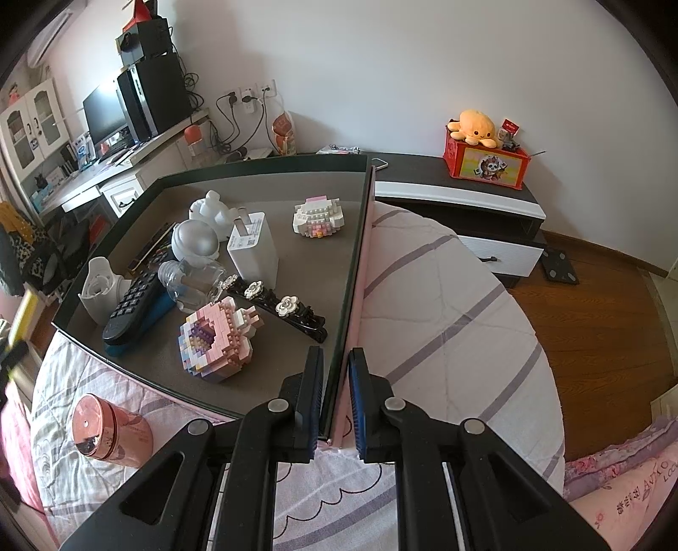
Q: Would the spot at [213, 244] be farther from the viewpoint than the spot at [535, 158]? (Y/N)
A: N
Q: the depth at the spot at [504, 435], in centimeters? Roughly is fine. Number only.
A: 12
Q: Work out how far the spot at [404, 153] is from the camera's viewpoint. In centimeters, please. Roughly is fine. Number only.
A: 102
